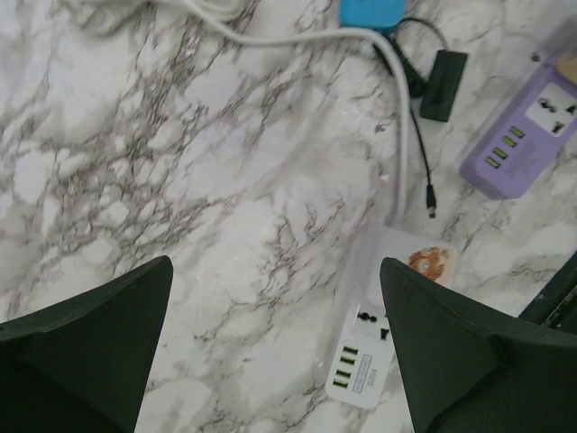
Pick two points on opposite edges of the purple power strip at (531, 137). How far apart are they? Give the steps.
Real span ≈ 5.6 cm
Endpoints: (502, 113), (555, 157)
Span in pixels = √((555 − 502)² + (157 − 113)²) = 69 px
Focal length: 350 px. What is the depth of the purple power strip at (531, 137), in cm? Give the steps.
Distance from the camera = focal length × real span / span in pixels = 350 × 5.6 / 69 = 28.4 cm
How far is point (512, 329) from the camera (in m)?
0.074
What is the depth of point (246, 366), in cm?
34.4
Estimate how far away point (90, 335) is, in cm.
8.8
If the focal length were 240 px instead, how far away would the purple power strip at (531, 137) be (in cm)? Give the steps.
Distance from the camera = focal length × real span / span in pixels = 240 × 5.6 / 69 = 19.5 cm
